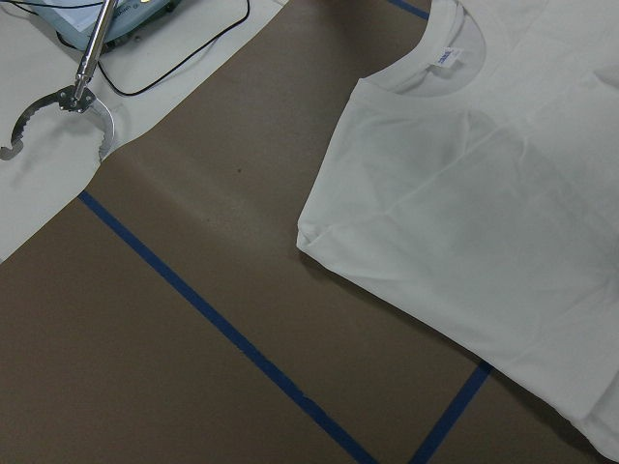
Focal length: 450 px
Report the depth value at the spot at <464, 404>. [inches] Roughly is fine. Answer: 13 in
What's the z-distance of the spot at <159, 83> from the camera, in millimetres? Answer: 659 mm
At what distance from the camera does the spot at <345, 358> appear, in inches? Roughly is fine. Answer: 14 in
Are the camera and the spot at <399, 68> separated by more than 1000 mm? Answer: no
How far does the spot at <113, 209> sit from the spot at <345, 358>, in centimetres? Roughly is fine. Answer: 27 cm
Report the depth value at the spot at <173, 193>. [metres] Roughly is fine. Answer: 0.45 m
